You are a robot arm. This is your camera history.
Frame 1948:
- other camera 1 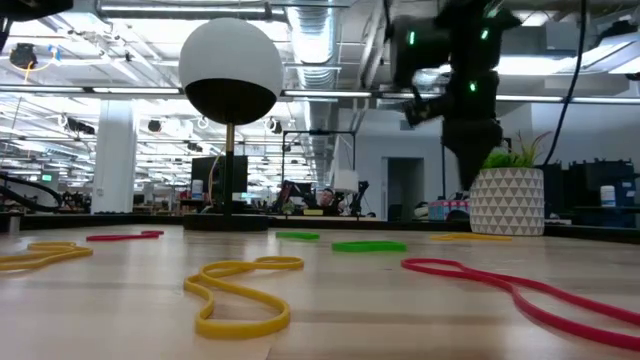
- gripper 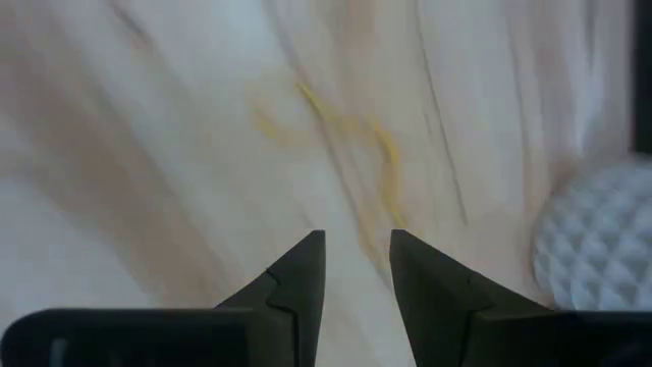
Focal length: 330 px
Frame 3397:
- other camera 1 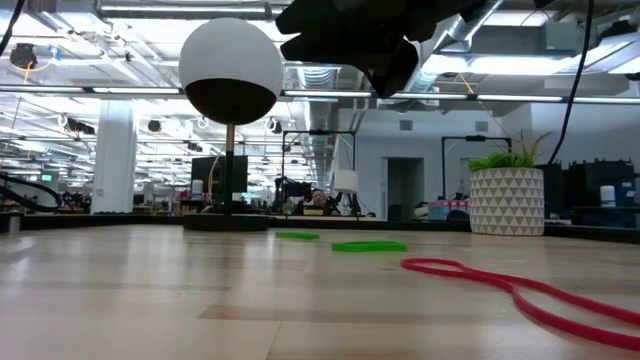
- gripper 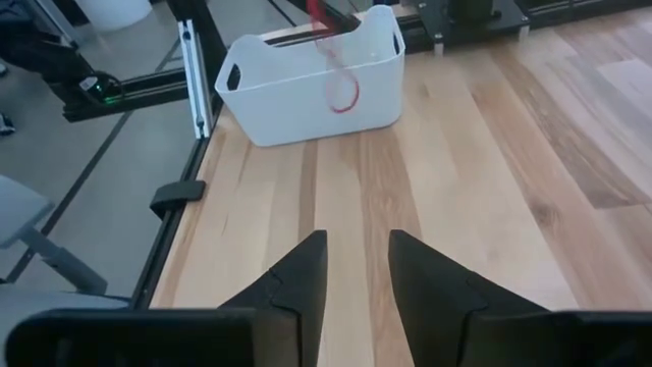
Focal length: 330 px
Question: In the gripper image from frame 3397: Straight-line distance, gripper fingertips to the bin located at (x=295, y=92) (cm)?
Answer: Looks like 24.6 centimetres.

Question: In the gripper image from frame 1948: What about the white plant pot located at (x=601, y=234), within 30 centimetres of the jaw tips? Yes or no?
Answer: yes

